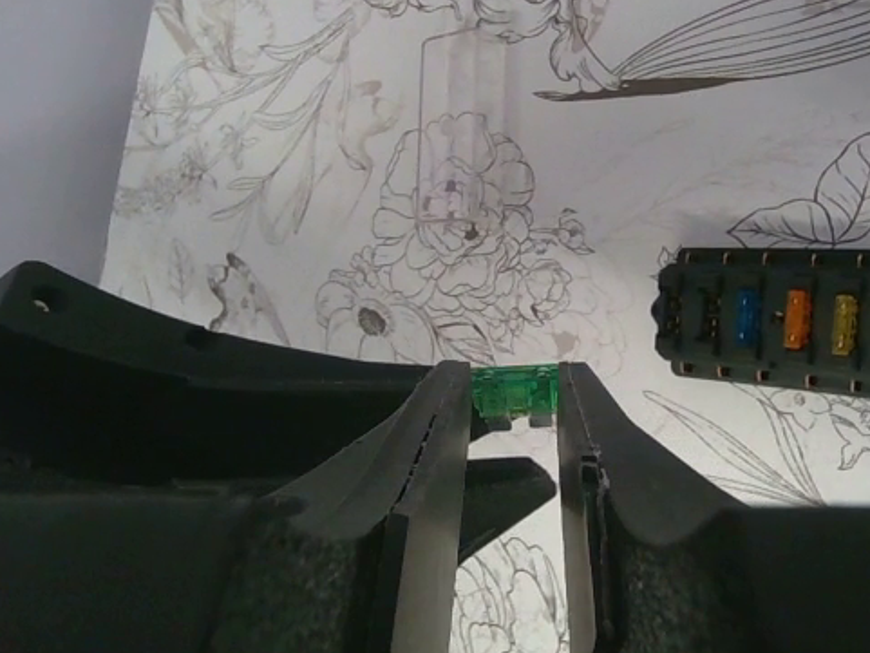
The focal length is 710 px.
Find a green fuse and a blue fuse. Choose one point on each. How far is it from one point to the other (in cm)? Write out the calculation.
Green fuse: pixel (505, 393), depth ≈ 15.5 cm
Blue fuse: pixel (751, 299), depth ≈ 24.6 cm
Gap across the image ≈ 8.5 cm
Depth gap = 24.6 − 15.5 = 9.1 cm
Straight-line distance = √(gap across the image² + depth gap²) = √(8.5² + 9.1²) = 12.5 cm
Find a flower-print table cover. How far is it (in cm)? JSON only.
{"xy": [762, 53], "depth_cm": 27.9}
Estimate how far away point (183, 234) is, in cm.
52.7
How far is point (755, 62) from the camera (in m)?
0.281
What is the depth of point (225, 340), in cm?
17.2
